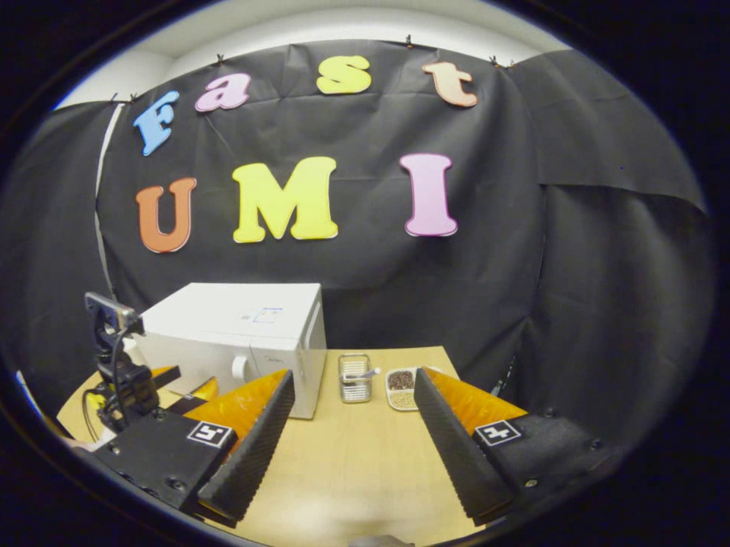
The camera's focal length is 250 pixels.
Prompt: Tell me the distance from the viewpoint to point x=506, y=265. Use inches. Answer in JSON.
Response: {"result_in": 31.3}

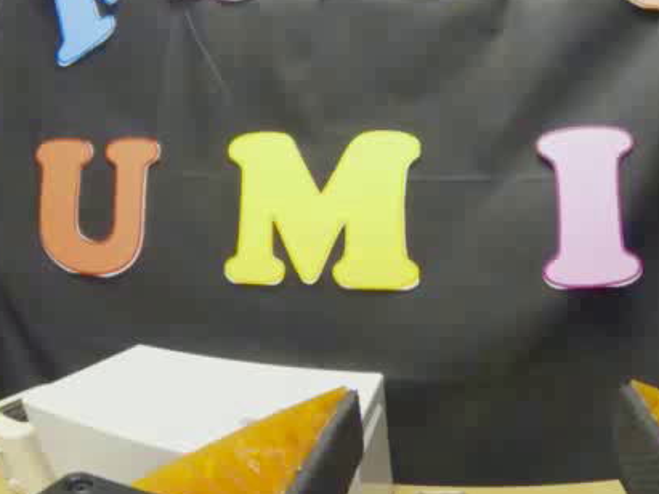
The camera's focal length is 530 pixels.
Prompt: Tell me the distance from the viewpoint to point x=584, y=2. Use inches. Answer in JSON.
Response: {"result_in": 29.8}

